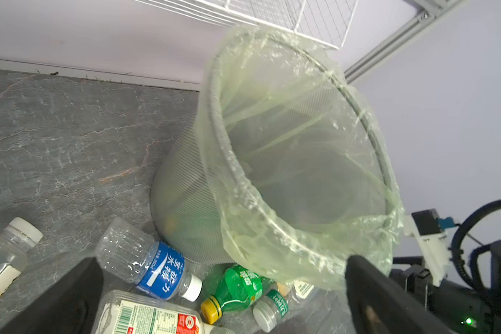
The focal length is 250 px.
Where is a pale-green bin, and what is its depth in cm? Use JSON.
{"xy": [280, 144], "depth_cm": 42.8}
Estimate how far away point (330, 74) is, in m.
0.353
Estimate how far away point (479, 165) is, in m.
0.561
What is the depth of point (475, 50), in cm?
56.2
